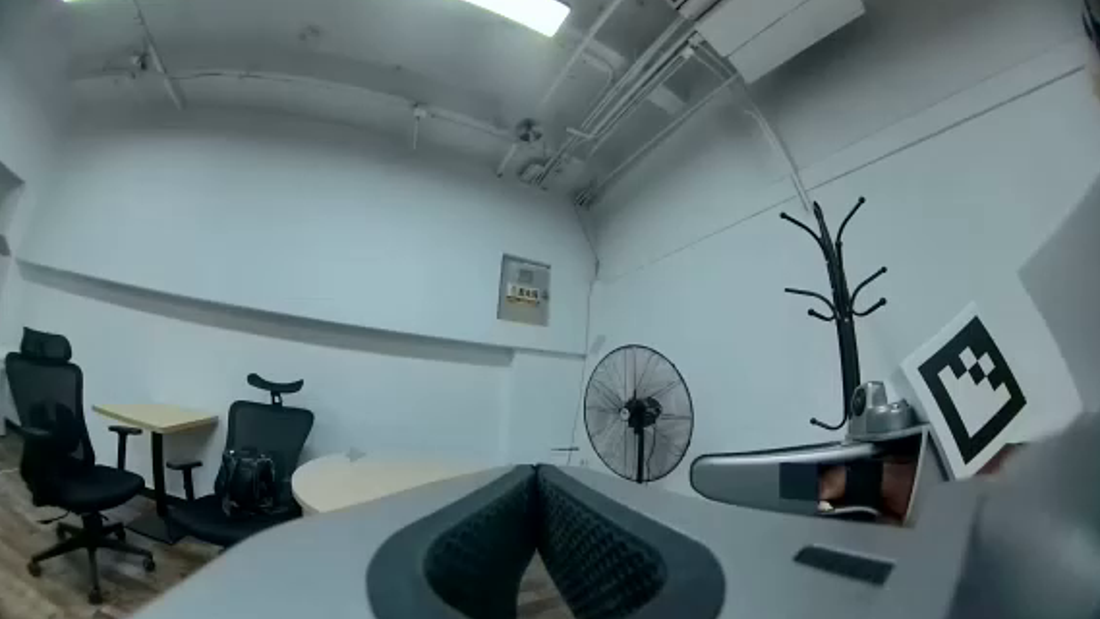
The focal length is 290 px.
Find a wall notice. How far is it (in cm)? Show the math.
Position in the image: (524, 291)
Endpoints: (499, 288), (547, 292)
Size in the image = sqrt((547 - 499)^2 + (292 - 288)^2) = 48 px
Actual size: about 46.8 cm
Depth = focal length * actual size / size in the image = 290 * 46.8 / 48 = 282.8 cm
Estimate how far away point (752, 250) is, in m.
1.66
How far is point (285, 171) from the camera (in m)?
1.91
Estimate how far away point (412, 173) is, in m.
2.46
